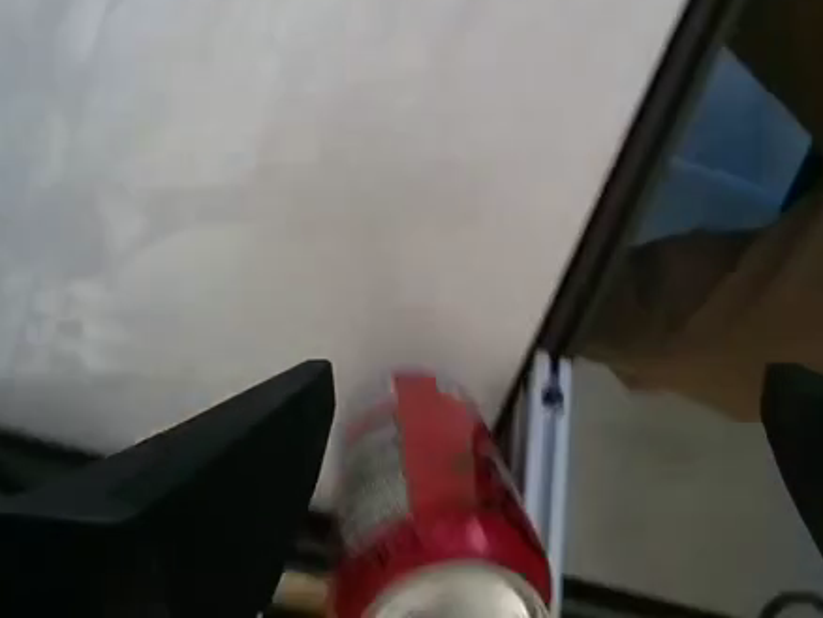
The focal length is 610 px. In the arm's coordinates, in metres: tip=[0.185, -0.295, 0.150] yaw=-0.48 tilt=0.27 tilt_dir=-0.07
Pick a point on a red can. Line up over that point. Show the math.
Red can: pixel (429, 506)
Going straight down, the gripper lands at: (405, 246)
Error right in the picture: about -0.009 m (measured parallel to the ground, though from here the point appears right of the landing spot)
Error up in the picture: about -0.056 m
Picture right, in the arm's axes = (cos(yaw), sin(yaw)) = (cos(-0.48), sin(-0.48)) = (0.887, -0.462)
Picture up, in the arm's axes = (-sin(yaw), cos(yaw)) = (0.462, 0.887)
Move = error right * picture right + error up * picture up = -0.009 * (0.887, -0.462) + (-0.056) * (0.462, 0.887) = (-0.034, -0.046) m
Goal = tip + move = (0.185, -0.295) + (-0.034, -0.046) = (0.151, -0.341) m
Length of the move = sqrt((-0.034)^2 + (-0.046)^2) = 0.057 m
Lined up before the move (within 0.02 m)? 0.057 >= 0.02, so no
